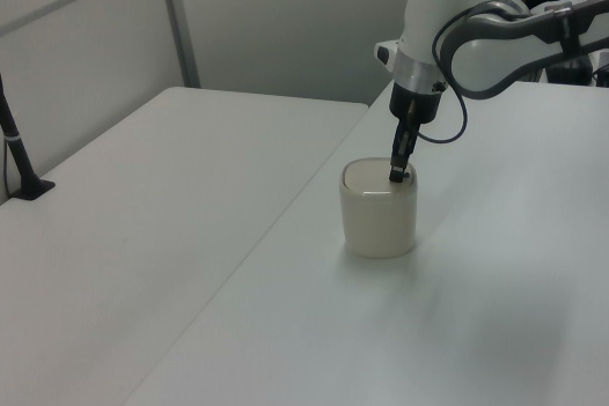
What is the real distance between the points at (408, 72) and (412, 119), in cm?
7.7
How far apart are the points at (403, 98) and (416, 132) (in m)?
0.068
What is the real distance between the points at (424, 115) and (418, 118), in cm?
1.0
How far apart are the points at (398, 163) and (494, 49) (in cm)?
29.6
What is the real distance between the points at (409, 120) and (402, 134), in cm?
2.5
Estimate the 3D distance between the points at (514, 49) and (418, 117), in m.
0.224
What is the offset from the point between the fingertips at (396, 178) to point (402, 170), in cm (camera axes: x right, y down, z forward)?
0.8, -1.1, -2.1
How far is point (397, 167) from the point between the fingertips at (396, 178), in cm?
3.3
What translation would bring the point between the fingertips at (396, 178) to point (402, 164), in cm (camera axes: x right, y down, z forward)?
0.6, -1.5, -5.7
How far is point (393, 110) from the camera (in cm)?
107.5
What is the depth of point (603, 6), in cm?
82.1
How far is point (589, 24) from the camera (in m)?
0.832
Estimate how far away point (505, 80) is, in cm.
89.1
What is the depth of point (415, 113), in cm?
105.8
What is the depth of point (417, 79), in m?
1.013
